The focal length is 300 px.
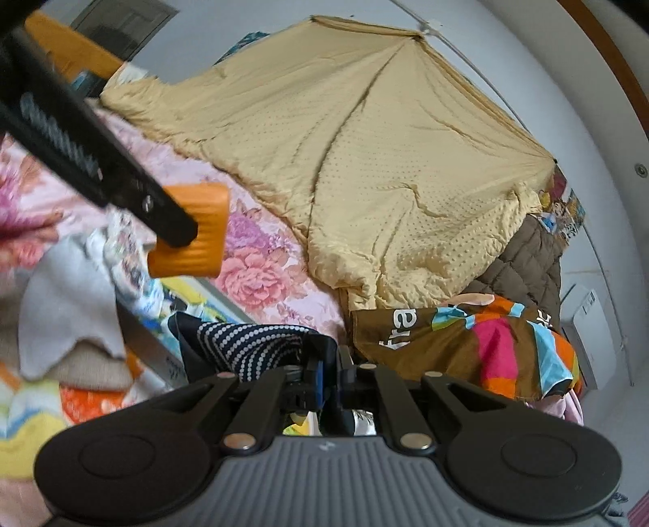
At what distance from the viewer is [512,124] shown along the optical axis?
42.87 inches

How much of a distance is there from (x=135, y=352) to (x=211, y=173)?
548mm

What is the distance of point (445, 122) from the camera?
1.05 metres

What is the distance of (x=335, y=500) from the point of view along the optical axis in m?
0.04

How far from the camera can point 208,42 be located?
0.99 metres

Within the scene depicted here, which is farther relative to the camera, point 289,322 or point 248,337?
point 289,322

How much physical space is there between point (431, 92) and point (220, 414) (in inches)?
53.55

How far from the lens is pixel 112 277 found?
0.768 feet

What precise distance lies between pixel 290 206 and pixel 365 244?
254 mm

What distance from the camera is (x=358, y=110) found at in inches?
36.74

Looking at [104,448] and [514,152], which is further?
[514,152]

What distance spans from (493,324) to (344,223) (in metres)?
0.47

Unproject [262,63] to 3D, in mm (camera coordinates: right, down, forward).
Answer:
(-257, -849, 921)

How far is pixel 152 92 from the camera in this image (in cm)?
61.4

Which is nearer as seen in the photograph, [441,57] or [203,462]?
[203,462]

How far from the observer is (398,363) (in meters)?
0.53

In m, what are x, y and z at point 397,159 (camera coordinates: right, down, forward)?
(0.245, -0.438, 0.992)
